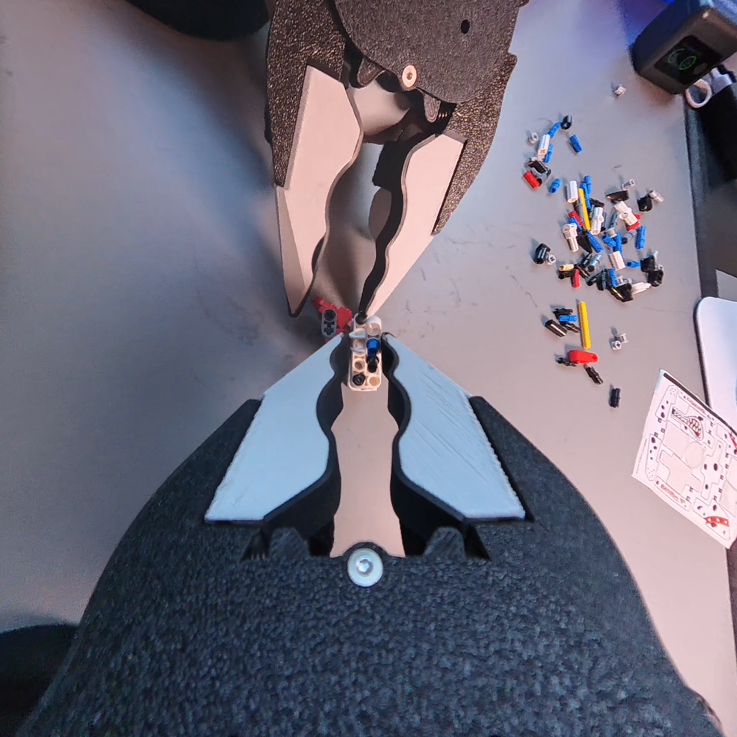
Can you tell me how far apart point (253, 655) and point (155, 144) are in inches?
9.09

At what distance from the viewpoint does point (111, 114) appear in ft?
0.543

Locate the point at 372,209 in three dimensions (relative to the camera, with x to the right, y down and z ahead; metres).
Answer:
(0.003, -0.100, 0.194)

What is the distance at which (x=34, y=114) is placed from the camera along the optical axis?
154 millimetres

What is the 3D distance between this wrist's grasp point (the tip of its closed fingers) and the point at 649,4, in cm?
57.5

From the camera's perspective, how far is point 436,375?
0.348ft

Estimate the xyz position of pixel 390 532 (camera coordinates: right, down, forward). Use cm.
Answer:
(1.3, 9.8, 18.5)

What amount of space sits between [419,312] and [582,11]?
0.395 m

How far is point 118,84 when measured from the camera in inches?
6.62

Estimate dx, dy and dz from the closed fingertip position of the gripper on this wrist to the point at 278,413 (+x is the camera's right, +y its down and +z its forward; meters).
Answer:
(-0.026, 0.027, -0.063)

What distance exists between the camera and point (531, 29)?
0.290 meters

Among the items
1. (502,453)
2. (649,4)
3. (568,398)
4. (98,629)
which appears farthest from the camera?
(649,4)

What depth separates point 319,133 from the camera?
0.401 feet

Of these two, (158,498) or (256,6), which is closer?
(158,498)

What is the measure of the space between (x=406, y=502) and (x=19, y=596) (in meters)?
0.177

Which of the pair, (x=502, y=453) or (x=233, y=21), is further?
(x=233, y=21)

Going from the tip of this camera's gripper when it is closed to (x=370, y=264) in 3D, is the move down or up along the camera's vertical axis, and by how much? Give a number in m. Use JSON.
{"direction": "up", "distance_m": 0.054}

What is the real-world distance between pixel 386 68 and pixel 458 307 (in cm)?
14.0

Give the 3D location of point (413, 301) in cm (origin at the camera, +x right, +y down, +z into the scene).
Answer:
(3.1, -4.5, 21.1)

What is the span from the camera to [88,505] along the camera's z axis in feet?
0.462

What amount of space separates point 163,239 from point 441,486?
18.5 cm

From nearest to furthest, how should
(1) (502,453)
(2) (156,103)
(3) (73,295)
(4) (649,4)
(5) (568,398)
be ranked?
(1) (502,453), (3) (73,295), (2) (156,103), (5) (568,398), (4) (649,4)

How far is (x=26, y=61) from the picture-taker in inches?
6.13

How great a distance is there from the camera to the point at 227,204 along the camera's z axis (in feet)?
0.587

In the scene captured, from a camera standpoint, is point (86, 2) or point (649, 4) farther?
point (649, 4)

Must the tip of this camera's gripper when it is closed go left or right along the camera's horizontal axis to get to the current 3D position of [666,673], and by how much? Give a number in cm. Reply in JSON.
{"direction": "right", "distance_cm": 4.2}

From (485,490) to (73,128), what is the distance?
0.249 meters
